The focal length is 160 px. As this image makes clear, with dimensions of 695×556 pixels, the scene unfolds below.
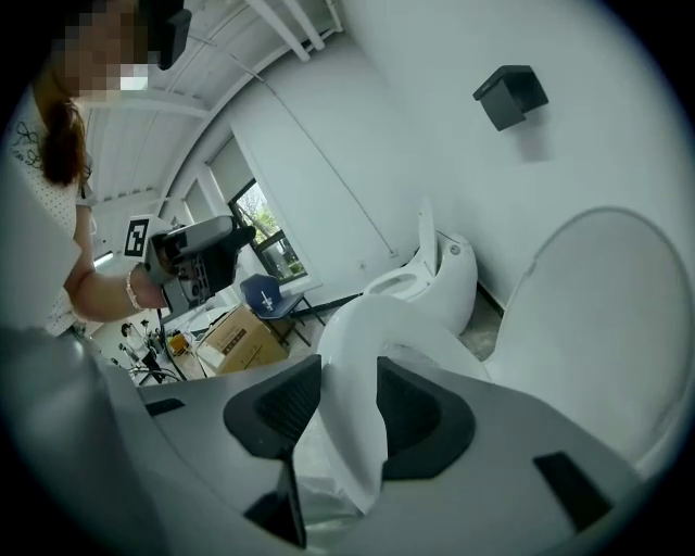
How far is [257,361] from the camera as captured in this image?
114.2 cm

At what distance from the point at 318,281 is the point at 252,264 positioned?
1024 mm

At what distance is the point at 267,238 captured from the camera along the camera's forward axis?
2060 mm

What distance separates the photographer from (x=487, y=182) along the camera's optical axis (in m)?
0.549

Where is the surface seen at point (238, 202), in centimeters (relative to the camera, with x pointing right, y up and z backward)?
(-154.0, 103.9, -193.1)

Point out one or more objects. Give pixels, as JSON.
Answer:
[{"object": "seat", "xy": [357, 325]}, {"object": "lid", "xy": [608, 316]}]

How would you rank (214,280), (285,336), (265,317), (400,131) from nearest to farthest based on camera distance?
(214,280), (400,131), (265,317), (285,336)

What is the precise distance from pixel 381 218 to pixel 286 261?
1.464 metres

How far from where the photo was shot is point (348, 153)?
1.196 metres

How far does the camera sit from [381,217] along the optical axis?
1388 millimetres

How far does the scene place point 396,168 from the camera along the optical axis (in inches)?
46.17

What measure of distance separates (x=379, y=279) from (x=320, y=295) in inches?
39.51

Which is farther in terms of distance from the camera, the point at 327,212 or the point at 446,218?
the point at 327,212

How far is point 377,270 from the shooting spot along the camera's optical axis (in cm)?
163.2

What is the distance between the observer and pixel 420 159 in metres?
1.090

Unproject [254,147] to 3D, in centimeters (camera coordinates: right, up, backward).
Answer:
(-96.5, 133.4, -129.1)

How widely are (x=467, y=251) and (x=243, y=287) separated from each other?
1.770 m

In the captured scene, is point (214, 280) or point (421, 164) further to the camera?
point (421, 164)
